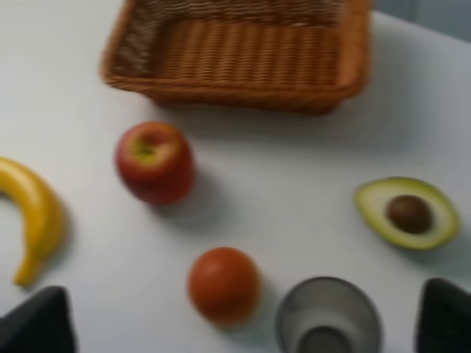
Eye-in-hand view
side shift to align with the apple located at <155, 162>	left 6.7 cm
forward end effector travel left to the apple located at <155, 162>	28.1 cm
